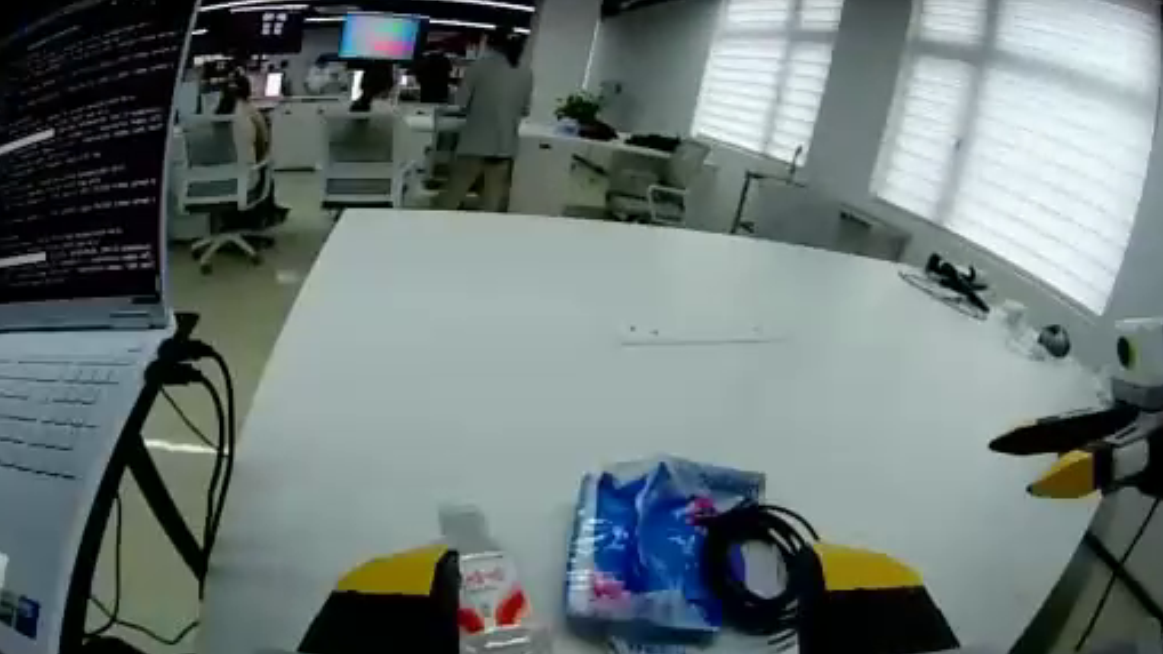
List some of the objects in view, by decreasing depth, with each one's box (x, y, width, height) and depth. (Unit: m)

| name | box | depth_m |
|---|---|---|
| white office chair | [605, 151, 64, 71] | 3.628 |
| green potted plant | [553, 91, 48, 42] | 3.627 |
| white office chair | [647, 139, 64, 87] | 3.402 |
| white office chair | [425, 105, 39, 76] | 2.765 |
| computer monitor | [338, 14, 85, 48] | 2.410 |
| white office chair | [322, 112, 82, 98] | 2.197 |
| blue tissue pack | [567, 455, 196, 176] | 0.314 |
| black cable coil | [701, 503, 119, 146] | 0.294 |

